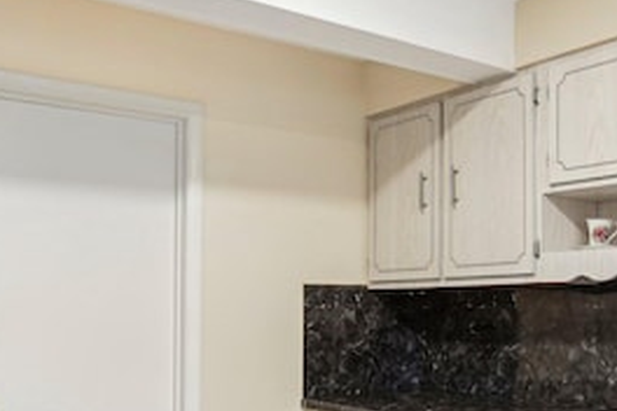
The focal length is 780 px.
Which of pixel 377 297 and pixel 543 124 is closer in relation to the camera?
pixel 543 124

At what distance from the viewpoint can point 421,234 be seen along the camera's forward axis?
3.25 meters

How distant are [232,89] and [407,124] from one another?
2.43 ft

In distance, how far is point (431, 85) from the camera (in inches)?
129

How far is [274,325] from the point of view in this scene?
3.32m

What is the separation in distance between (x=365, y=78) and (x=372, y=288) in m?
0.95

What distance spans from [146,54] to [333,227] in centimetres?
103

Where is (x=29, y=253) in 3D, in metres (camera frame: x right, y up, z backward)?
(-0.98, -0.18, -2.91)

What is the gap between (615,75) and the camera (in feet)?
8.23

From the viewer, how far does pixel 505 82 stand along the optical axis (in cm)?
293

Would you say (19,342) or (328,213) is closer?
(19,342)

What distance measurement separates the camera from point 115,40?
3.11m

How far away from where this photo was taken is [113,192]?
3.10 m

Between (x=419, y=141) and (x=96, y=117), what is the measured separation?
1.27 metres

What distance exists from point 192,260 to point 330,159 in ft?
2.62

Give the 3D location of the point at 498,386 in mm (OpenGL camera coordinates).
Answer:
(833, -788, -3296)

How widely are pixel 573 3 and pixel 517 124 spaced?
0.44 m

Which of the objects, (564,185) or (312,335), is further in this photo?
(312,335)

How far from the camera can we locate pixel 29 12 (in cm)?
296

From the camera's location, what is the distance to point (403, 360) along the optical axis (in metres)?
3.62

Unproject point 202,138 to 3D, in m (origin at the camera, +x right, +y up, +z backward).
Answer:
(-0.41, 0.25, -3.23)
